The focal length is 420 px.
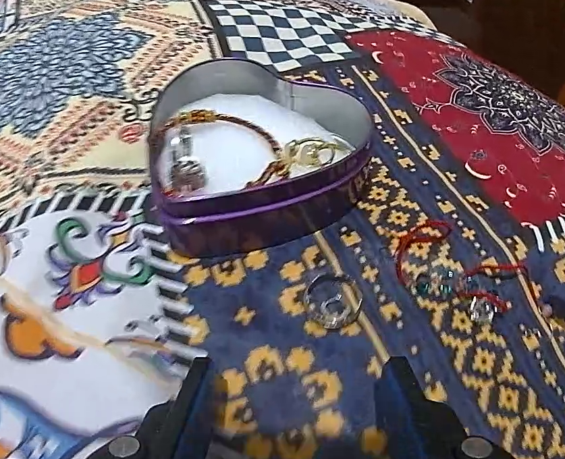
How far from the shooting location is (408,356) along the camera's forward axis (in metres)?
0.139

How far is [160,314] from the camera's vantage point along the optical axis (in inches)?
5.71

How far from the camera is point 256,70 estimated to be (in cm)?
20.0

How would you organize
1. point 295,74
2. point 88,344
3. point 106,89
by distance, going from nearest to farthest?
1. point 88,344
2. point 106,89
3. point 295,74

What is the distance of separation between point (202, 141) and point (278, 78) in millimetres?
48

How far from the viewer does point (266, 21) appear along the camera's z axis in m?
0.281

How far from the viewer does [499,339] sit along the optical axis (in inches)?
5.59

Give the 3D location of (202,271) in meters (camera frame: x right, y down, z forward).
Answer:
(-0.032, 0.016, 0.163)

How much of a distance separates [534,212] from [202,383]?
17.1 centimetres

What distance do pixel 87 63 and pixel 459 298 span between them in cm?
24.3

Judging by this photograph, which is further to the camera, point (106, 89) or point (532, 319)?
point (106, 89)

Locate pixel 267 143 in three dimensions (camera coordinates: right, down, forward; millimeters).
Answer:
(-7, -38, 182)

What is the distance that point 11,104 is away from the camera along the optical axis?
20.7 centimetres

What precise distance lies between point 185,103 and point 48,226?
8.6 centimetres

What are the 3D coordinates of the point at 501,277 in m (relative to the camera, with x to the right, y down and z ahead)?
(0.092, 0.019, 0.156)

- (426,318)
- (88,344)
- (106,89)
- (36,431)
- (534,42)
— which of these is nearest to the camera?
(36,431)

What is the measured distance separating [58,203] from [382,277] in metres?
0.141

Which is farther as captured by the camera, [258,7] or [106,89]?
[258,7]

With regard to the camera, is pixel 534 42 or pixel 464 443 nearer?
pixel 464 443

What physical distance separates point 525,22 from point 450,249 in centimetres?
197.8

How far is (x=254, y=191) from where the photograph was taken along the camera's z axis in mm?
147

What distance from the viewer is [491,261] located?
0.160 m

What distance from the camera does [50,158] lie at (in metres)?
0.179
